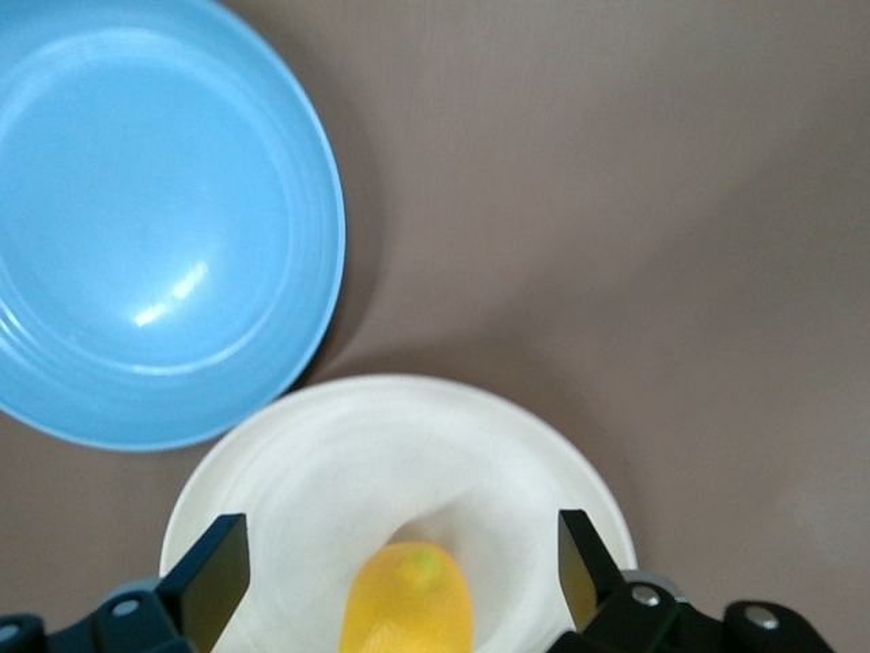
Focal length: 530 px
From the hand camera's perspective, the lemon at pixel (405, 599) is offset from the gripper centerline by 0.055 meters down.
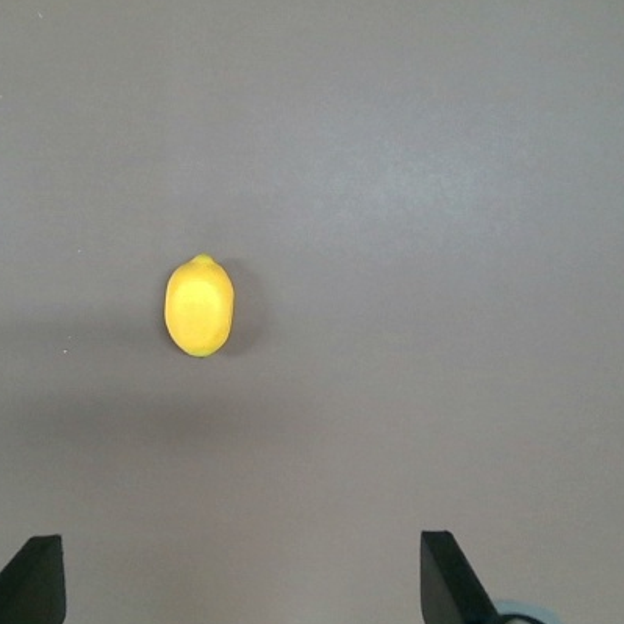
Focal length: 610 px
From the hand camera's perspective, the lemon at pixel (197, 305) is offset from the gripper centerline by 0.032 meters up.
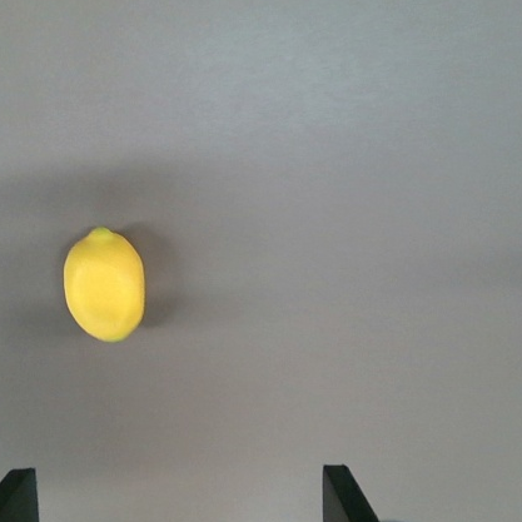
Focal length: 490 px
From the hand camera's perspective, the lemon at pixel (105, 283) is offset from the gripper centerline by 0.047 meters up.
